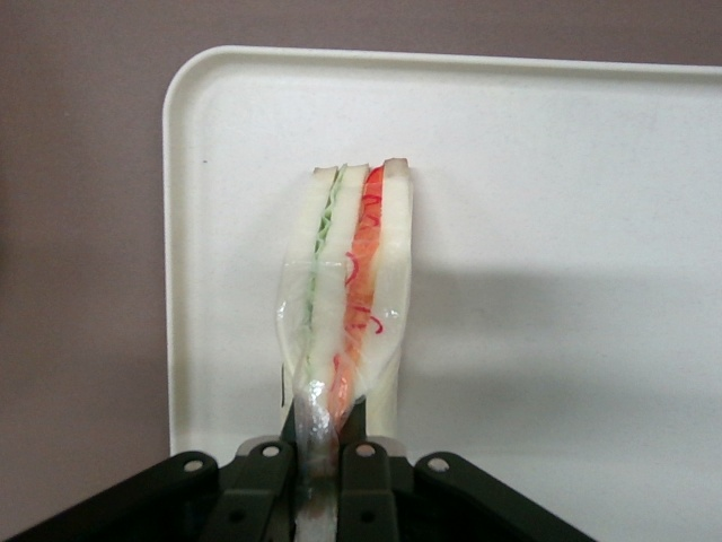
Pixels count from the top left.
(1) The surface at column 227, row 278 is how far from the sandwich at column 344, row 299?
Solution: 10.0 centimetres
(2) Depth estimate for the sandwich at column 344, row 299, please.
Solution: 15.7 centimetres
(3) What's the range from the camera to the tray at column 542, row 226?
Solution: 21.6 centimetres
